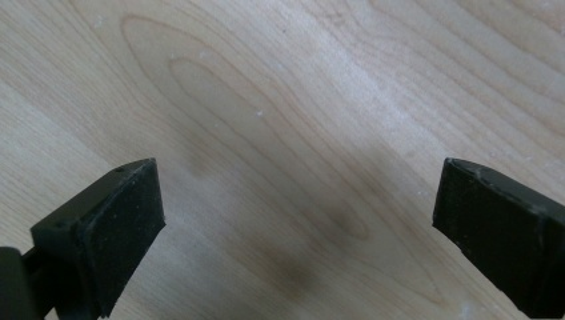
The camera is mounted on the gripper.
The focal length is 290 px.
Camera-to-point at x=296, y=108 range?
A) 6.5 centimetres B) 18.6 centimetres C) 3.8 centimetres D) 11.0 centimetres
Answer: D) 11.0 centimetres
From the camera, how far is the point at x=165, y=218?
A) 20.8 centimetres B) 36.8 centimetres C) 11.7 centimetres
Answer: C) 11.7 centimetres
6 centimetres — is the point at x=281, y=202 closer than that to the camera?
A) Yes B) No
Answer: B) No
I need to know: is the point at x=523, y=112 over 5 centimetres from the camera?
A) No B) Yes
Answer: B) Yes
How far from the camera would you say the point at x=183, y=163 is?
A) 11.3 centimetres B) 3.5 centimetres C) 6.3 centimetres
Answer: A) 11.3 centimetres
